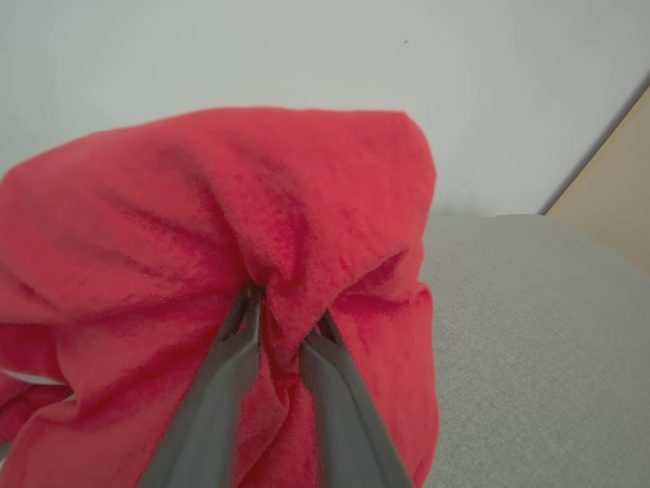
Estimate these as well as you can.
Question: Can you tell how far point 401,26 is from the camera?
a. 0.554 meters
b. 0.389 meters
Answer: b

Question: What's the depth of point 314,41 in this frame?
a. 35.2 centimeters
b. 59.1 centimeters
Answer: a

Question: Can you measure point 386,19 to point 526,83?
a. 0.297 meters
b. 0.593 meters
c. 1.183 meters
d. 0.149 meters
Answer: a

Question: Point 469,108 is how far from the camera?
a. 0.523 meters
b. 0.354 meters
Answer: a

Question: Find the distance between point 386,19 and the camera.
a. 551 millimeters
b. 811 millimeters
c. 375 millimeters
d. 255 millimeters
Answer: c

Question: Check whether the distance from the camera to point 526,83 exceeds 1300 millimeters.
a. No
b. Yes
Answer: a

